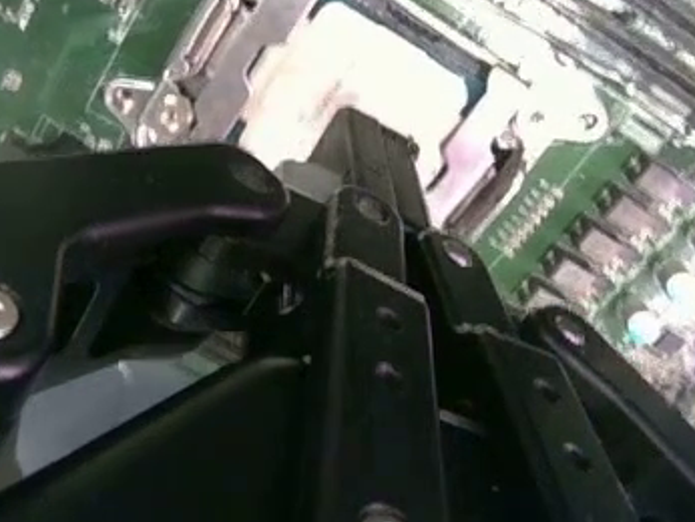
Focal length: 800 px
Which lies at a shorter distance from the camera: the point at 29,35 or the point at 201,482?
A: the point at 29,35
B: the point at 201,482
B
Depth to the point at 667,235, please.
A: 41 centimetres
B: 84 centimetres
C: 20 centimetres
D: 10 centimetres
C
Distance between the point at 201,482 and the point at 663,15 please
A: 8 centimetres
B: 15 centimetres
B
Estimate depth: the point at 663,15.
A: 74 centimetres
B: 17 centimetres
C: 46 centimetres
D: 28 centimetres
B
For the log: distance between the point at 113,320 and the point at 29,35?
A: 5 centimetres
B: 11 centimetres
B
